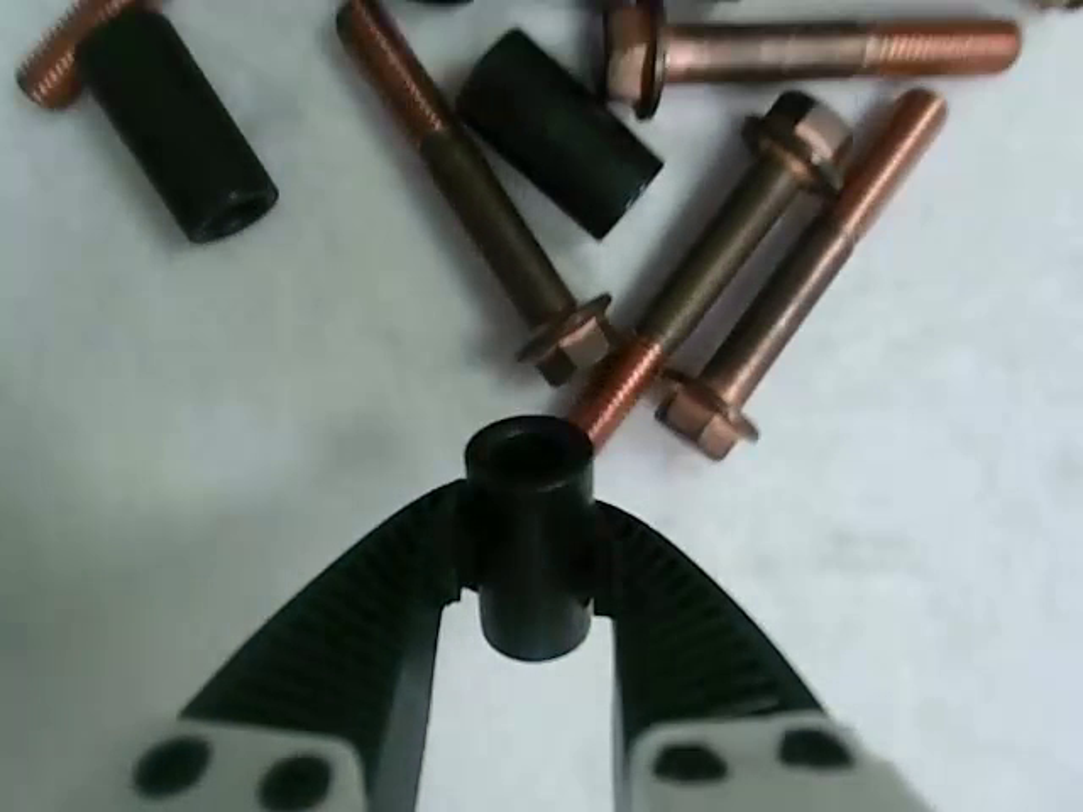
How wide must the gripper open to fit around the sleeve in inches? 0.7 inches
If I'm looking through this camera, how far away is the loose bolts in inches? 5.4 inches
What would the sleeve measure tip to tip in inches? 1.6 inches
